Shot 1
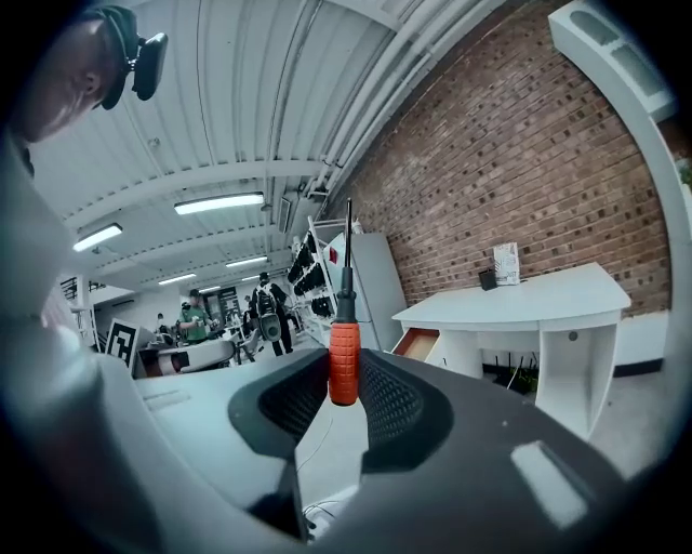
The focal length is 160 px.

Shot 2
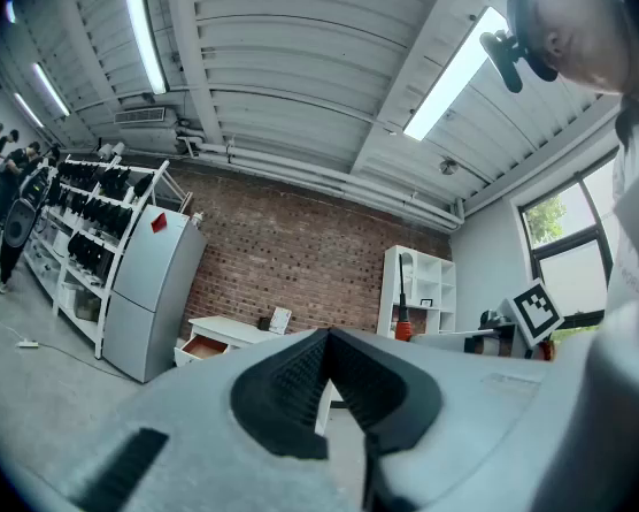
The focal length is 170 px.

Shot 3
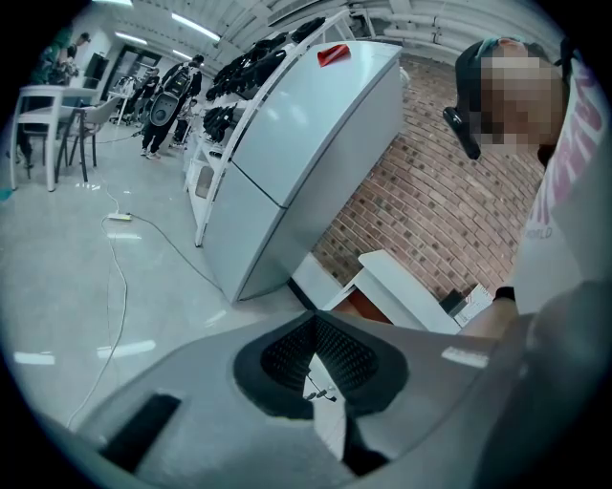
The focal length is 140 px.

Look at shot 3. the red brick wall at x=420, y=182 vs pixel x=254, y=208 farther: red brick wall at x=420, y=182
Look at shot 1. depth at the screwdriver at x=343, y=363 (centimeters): 11
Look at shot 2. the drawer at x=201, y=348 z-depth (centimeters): 116
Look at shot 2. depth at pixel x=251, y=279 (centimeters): 184
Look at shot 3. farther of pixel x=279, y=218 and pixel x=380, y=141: pixel x=380, y=141
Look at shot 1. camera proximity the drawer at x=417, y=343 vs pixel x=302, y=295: drawer at x=417, y=343
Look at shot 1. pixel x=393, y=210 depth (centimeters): 165
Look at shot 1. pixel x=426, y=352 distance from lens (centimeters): 93
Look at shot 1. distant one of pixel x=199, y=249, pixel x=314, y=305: pixel x=199, y=249
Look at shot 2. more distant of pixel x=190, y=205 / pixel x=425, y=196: pixel x=425, y=196
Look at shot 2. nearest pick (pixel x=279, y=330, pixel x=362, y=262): pixel x=279, y=330
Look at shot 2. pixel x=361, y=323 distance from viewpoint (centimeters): 193
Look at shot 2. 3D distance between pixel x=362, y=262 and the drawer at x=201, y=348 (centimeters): 188
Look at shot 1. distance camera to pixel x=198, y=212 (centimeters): 216
